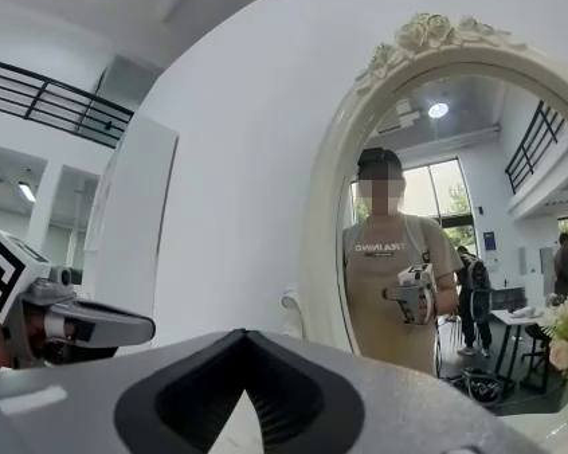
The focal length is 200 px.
1. which one is more distant the point at (159,222) or the point at (258,396)
the point at (159,222)
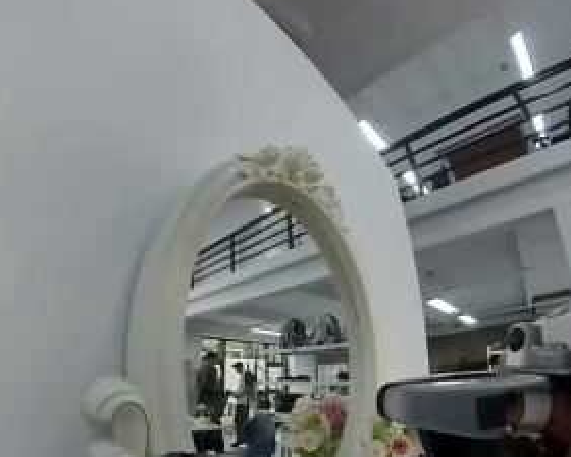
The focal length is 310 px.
2. which one is more distant the point at (341,180) or the point at (400,243)
the point at (400,243)
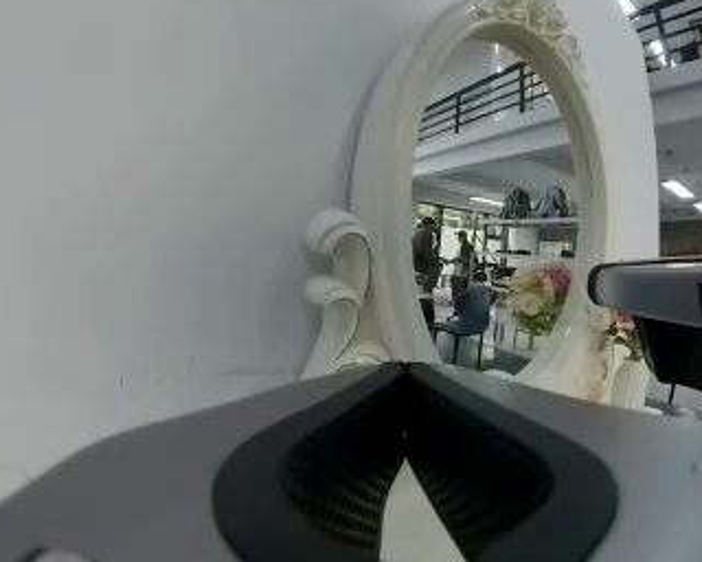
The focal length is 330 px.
3. which one is more distant the point at (404,130) or the point at (314,336)
the point at (314,336)
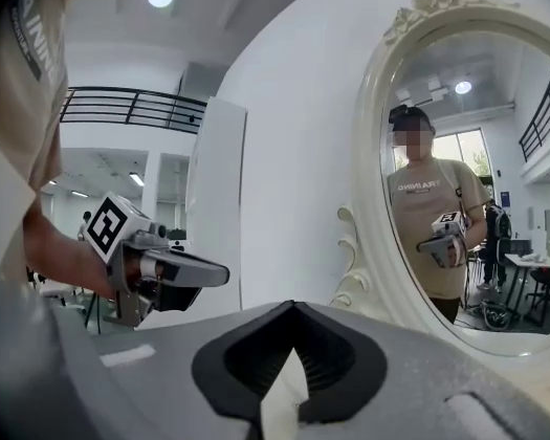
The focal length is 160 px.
4. which one is more distant the point at (154,209) or the point at (386,204)
the point at (154,209)
